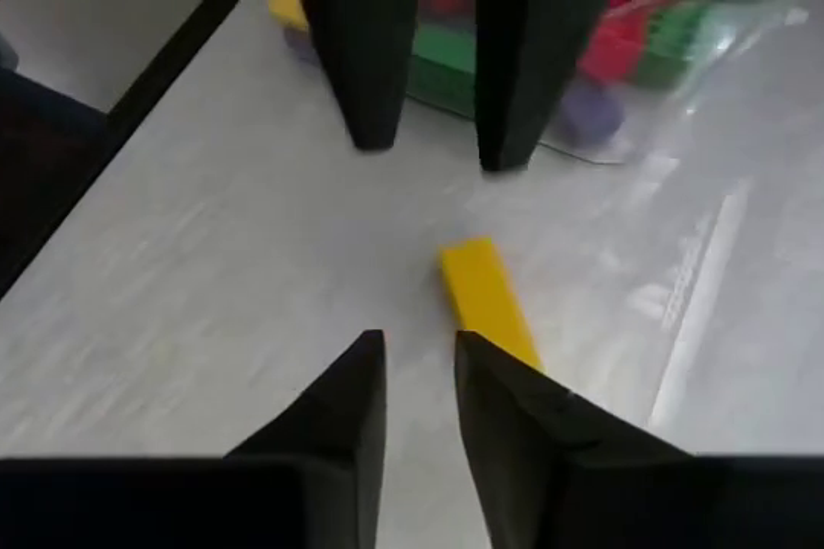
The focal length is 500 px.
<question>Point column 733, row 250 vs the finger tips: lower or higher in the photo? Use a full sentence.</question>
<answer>Point column 733, row 250 is higher in the photo.</answer>
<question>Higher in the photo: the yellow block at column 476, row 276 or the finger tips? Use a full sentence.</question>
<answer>In the photo, the yellow block at column 476, row 276 appears higher than the finger tips.</answer>
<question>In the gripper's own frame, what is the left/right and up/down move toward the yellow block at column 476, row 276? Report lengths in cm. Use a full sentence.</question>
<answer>The alignment correction needed for the yellow block at column 476, row 276 in the gripper frame is 3.6cm right and 2.2cm down.</answer>
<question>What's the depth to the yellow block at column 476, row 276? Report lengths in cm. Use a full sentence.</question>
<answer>The estimated depth of the yellow block at column 476, row 276 from the camera is 21.8cm.</answer>
